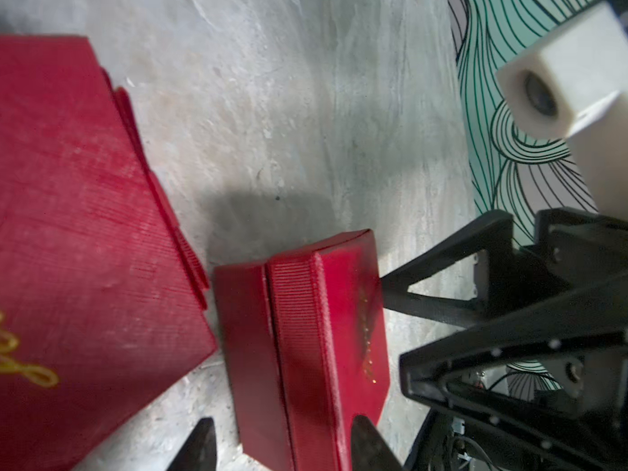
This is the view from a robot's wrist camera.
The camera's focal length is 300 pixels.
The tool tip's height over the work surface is 5 cm.
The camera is 12 cm above the work surface.
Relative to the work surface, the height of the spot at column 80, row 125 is 3 cm.
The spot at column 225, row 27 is 0 cm above the work surface.
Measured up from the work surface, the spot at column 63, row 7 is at 0 cm.
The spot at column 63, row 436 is 3 cm above the work surface.
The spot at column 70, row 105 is 3 cm above the work surface.
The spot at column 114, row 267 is 3 cm above the work surface.
